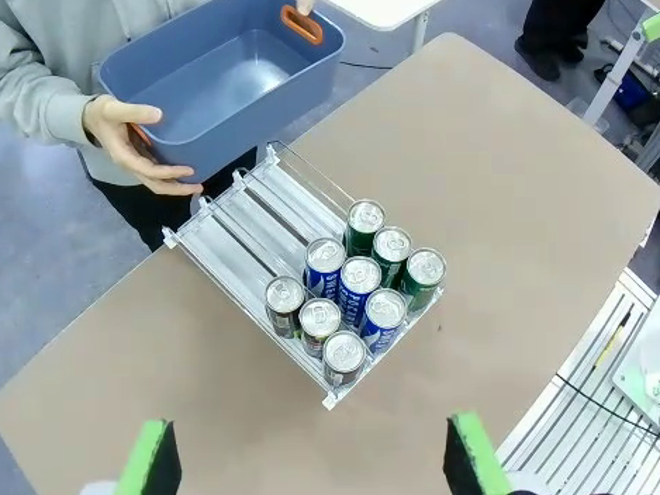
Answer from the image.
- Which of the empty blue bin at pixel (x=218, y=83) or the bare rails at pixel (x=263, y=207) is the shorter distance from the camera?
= empty blue bin
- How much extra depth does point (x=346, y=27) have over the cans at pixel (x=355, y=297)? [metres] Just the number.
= 1.732
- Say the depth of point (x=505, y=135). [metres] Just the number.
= 0.926
